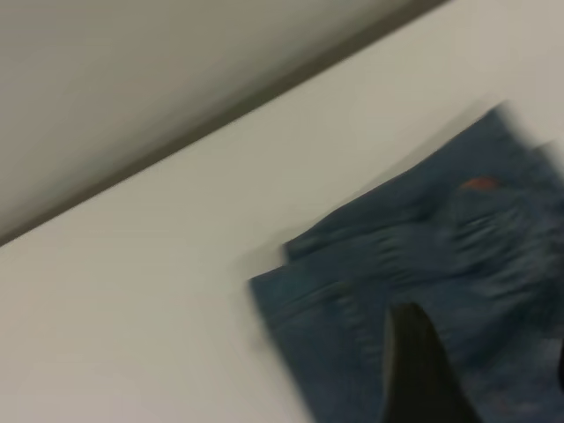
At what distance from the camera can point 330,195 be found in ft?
1.54

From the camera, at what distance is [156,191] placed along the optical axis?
1.642 feet

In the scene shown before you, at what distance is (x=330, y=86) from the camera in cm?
50.3

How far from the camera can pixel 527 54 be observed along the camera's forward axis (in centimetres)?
48.1

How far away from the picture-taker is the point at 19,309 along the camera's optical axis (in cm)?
48.7

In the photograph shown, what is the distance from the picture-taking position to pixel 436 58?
19.46 inches

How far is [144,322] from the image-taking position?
0.47 metres

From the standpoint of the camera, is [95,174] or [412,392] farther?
[95,174]

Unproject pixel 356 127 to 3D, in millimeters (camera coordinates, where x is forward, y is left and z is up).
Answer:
(486, -61, 82)

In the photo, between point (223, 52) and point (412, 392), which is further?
point (223, 52)

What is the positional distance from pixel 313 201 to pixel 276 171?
0.04 metres

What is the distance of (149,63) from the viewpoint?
48.0 cm

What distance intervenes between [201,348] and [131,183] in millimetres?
169

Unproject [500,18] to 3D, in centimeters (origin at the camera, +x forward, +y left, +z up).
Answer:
(49.6, -19.3, 18.2)

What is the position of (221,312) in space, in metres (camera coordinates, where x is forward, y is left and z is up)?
(0.457, 0.056, -0.080)

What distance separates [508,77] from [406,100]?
8.9cm

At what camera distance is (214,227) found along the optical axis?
0.48 metres

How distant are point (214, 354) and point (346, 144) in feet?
0.70

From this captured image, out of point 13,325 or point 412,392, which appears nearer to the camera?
point 412,392

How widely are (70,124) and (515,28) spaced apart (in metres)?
0.41

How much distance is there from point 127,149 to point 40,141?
9.0 cm
